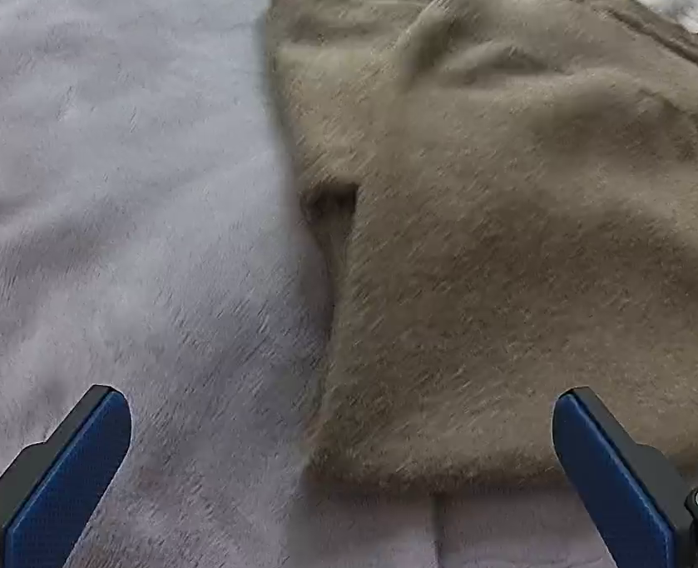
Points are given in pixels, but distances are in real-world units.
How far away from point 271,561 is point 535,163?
0.166 metres

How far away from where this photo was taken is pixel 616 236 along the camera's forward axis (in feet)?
0.595

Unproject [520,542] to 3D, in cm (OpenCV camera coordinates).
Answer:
(5.2, 8.0, 13.6)

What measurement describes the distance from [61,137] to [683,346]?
0.873ft

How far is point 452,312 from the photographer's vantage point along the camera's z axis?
16.4 cm

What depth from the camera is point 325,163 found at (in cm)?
17.2

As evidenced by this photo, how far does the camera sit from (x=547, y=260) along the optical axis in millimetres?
173

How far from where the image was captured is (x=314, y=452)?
0.137m

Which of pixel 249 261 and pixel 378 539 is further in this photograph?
pixel 249 261

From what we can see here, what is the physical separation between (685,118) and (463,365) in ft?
0.648

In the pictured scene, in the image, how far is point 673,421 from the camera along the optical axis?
15.9 centimetres

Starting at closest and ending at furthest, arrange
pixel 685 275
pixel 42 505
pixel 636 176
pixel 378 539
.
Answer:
pixel 42 505, pixel 378 539, pixel 685 275, pixel 636 176

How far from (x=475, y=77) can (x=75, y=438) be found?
20.6 cm

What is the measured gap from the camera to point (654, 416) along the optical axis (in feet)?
0.520

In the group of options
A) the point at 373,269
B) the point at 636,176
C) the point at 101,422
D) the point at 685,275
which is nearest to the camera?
the point at 101,422

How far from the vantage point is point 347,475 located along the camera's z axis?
137mm

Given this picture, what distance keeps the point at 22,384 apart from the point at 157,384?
45 millimetres

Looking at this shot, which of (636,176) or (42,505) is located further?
(636,176)

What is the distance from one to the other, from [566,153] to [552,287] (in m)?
0.060

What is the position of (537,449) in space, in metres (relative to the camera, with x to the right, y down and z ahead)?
(0.059, 0.053, 0.149)

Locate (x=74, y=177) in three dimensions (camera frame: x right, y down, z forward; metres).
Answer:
(-0.105, -0.039, 0.173)

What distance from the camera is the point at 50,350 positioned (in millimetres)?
142

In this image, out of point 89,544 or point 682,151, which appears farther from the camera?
point 682,151
